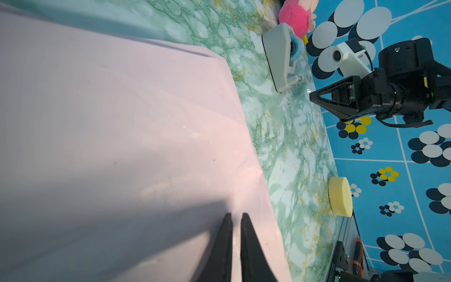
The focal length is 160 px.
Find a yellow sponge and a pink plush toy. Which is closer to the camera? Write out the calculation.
Yellow sponge: at (340, 197), depth ≈ 42.4 cm
Pink plush toy: at (296, 16), depth ≈ 36.0 cm
Compare the depths: 36.0 < 42.4
Answer: pink plush toy
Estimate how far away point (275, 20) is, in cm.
39.0
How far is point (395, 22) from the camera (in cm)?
43.1
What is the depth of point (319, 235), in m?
0.354
